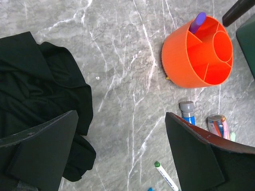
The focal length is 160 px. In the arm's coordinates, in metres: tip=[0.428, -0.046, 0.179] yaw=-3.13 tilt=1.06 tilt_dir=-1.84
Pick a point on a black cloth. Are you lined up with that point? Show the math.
Black cloth: pixel (36, 79)
Going straight down, the gripper lands at: (88, 114)
Offset right in the picture ≈ -0.084 m
Offset up in the picture ≈ 0.051 m
Picture right, in the arm's axes = (cos(yaw), sin(yaw)) = (cos(-3.13), sin(-3.13)) = (-1.000, -0.012)
Picture up, in the arm's axes = (-sin(yaw), cos(yaw)) = (0.012, -1.000)
Move = offset right × picture right + offset up × picture up = -0.084 × (-1.000, -0.012) + 0.051 × (0.012, -1.000) = (0.085, -0.050) m
Target = tip + move = (0.428, -0.046) + (0.085, -0.050) = (0.513, -0.096) m
Length of the move = √(0.085² + (-0.050)²) = 0.099 m
Lined up (within 0.02 m)? 0.099 ≥ 0.02, so no
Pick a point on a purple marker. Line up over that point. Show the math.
Purple marker: pixel (198, 22)
Going straight down, the gripper lands at: (88, 114)
Offset right in the picture ≈ 0.163 m
Offset up in the picture ≈ 0.163 m
Picture right, in the arm's axes = (cos(yaw), sin(yaw)) = (cos(-3.13), sin(-3.13)) = (-1.000, -0.012)
Picture up, in the arm's axes = (-sin(yaw), cos(yaw)) = (0.012, -1.000)
Move = offset right × picture right + offset up × picture up = 0.163 × (-1.000, -0.012) + 0.163 × (0.012, -1.000) = (-0.161, -0.165) m
Target = tip + move = (0.428, -0.046) + (-0.161, -0.165) = (0.267, -0.211) m
Length of the move = √((-0.161)² + (-0.165)²) = 0.231 m
Lined up before the move (within 0.02 m)? 0.231 ≥ 0.02, so no
